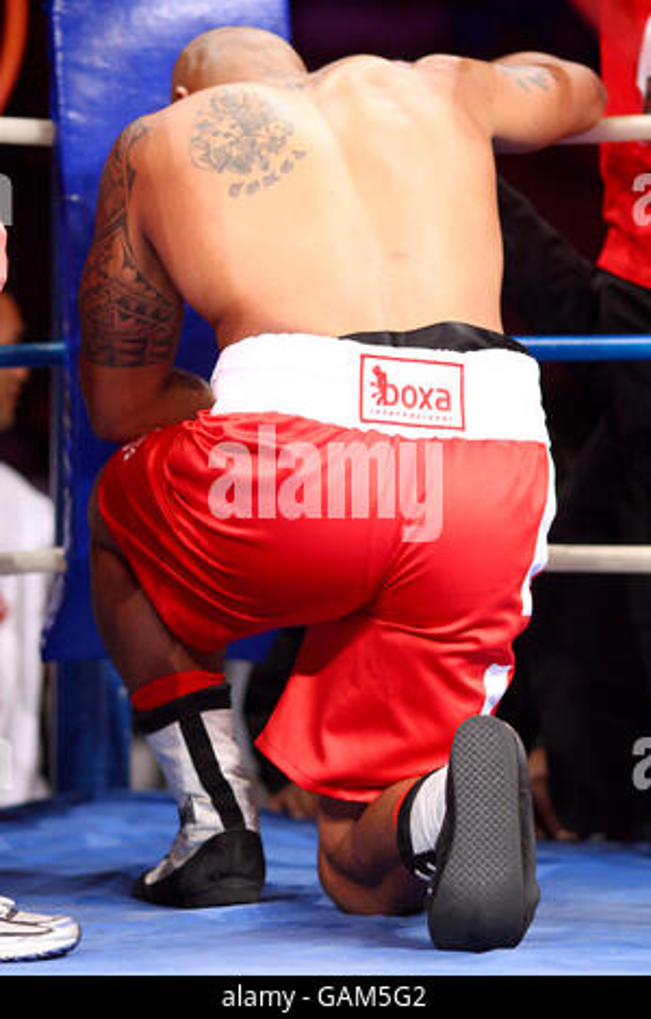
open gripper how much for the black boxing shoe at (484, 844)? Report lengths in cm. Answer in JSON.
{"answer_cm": 11.4}

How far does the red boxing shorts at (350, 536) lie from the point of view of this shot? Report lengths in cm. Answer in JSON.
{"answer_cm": 301.8}

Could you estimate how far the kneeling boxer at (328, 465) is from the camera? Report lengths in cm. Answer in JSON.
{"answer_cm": 301.4}

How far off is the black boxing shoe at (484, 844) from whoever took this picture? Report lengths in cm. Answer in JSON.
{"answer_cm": 273.8}

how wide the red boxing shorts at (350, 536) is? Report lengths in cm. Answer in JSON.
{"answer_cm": 55.8}

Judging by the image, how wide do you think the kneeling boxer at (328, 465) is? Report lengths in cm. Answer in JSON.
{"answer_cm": 58.9}

